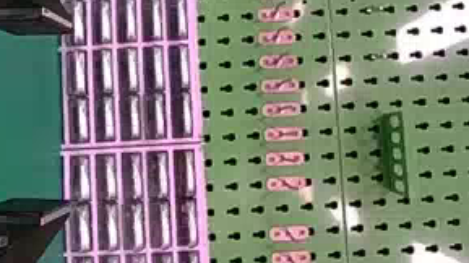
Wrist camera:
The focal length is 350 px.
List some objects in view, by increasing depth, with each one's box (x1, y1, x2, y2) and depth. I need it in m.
- pink plastic clip: [269, 226, 310, 242], 0.701 m
- pink plastic clip: [266, 177, 308, 192], 0.708 m
- pink plastic clip: [266, 151, 305, 167], 0.710 m
- pink plastic clip: [265, 127, 303, 141], 0.715 m
- pink plastic clip: [263, 102, 302, 117], 0.718 m
- pink plastic clip: [261, 78, 300, 94], 0.721 m
- pink plastic clip: [260, 55, 299, 70], 0.724 m
- pink plastic clip: [258, 29, 297, 45], 0.726 m
- pink plastic clip: [258, 6, 295, 23], 0.729 m

